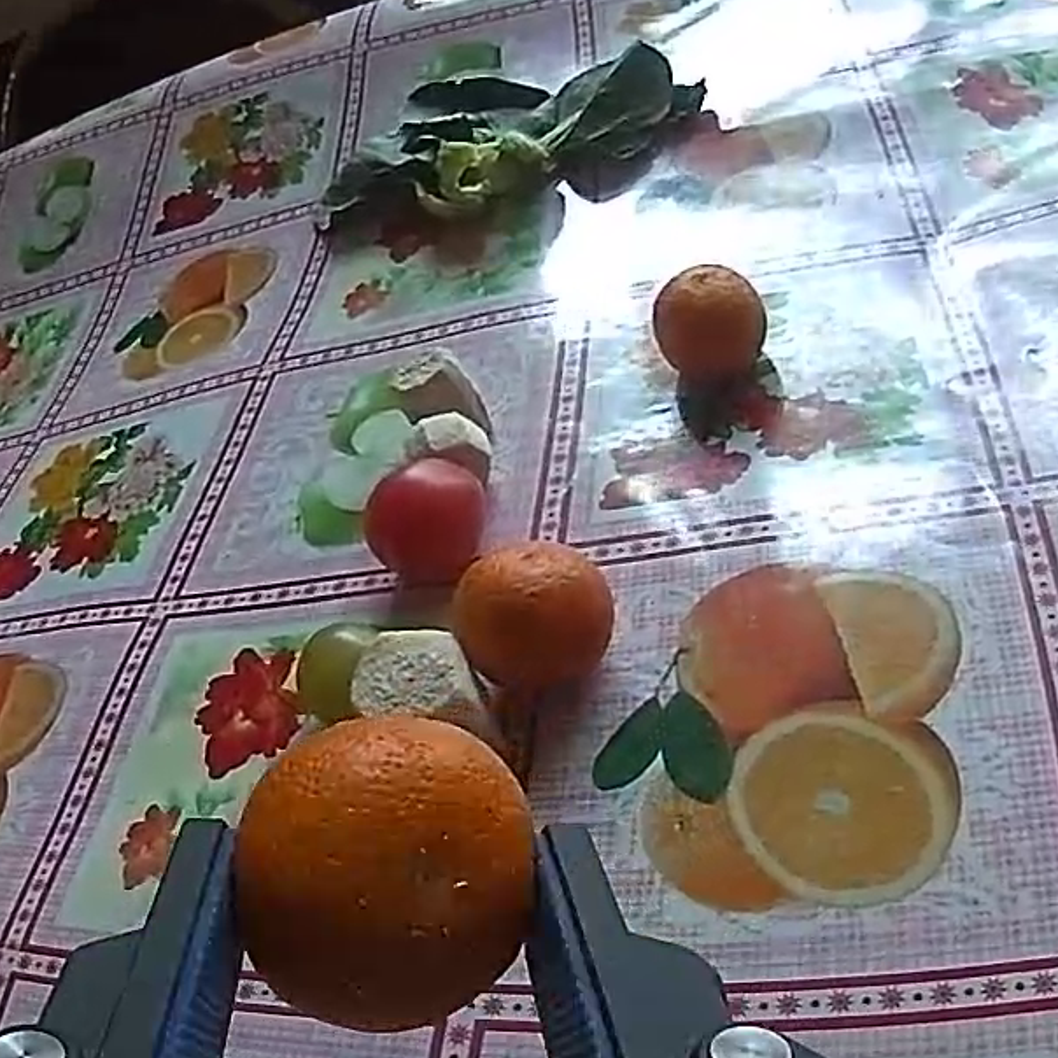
To reach the tomato at (421, 526) starting at the round orange fruit at (703, 319), which would be the wrong way to move in the image, left or right?

Right

Which direction, left or right, is a sideways-moving arm going if it passes over the green fruit at (333, 652) before the round orange fruit at (703, 319)?

Right

Should a rope on the green fruit at (333, 652) be pulled rightwards to centre it in the frame?

Yes

